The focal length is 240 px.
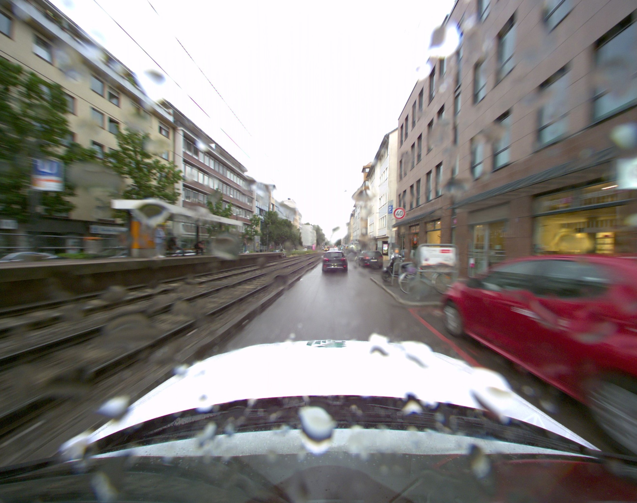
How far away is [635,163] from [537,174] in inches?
105

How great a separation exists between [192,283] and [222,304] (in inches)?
206

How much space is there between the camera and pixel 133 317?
205 inches

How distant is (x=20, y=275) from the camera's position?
20.3 ft

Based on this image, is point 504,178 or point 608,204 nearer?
point 608,204

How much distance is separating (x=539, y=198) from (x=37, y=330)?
43.4 ft

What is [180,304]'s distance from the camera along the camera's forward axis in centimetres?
675

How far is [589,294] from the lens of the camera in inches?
83.7

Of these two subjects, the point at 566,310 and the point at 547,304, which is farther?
the point at 547,304

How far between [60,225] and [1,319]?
18195 mm

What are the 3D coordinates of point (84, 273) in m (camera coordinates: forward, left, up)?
(7.75, 7.74, -0.75)

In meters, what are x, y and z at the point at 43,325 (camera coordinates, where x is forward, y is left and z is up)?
(4.88, 5.71, -1.52)

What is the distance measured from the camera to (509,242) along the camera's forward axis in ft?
27.4

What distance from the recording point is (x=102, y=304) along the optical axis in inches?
278

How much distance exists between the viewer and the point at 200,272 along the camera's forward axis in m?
15.5

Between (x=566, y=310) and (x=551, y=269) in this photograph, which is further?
(x=551, y=269)

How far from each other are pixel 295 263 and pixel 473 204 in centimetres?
1773

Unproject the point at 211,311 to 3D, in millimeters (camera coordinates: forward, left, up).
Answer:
(6407, 2991, -1622)

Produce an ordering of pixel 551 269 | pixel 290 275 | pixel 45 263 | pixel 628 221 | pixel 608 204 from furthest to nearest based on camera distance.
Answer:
1. pixel 290 275
2. pixel 45 263
3. pixel 608 204
4. pixel 628 221
5. pixel 551 269

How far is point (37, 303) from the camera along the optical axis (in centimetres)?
683

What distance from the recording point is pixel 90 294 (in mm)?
8315

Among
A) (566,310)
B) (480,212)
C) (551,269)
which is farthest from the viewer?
(480,212)

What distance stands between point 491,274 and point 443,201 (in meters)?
11.6
